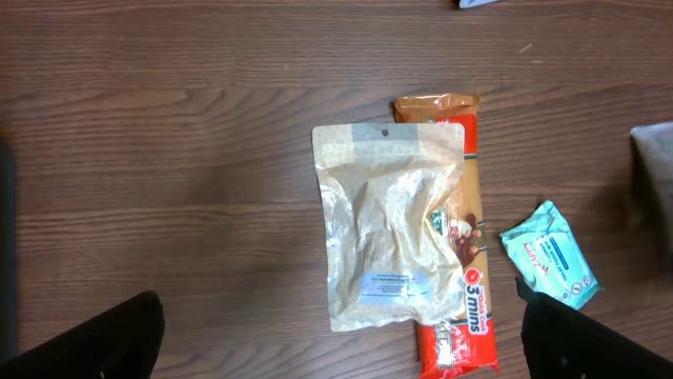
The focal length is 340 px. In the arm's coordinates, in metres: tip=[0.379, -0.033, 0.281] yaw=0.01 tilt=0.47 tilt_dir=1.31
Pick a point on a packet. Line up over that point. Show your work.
Packet: pixel (541, 243)
Spot straight below the gripper: (302, 218)
Offset right in the picture: about 0.275 m
Offset up in the picture: about -0.027 m
Picture right, in the arm's axes = (cos(yaw), sin(yaw)) = (cos(0.01), sin(0.01)) = (1.000, 0.010)
Picture up, in the arm's axes = (-sin(yaw), cos(yaw)) = (-0.010, 1.000)
Move = offset right * picture right + offset up * picture up = 0.275 * (1.000, 0.010) + (-0.027) * (-0.010, 1.000) = (0.275, -0.024) m
Goal = tip + move = (0.379, -0.033) + (0.275, -0.024) = (0.654, -0.057) m
Length of the move = sqrt(0.275^2 + (-0.024)^2) = 0.276 m
Lined up before the move (within 0.02 m)? 0.276 >= 0.02, so no
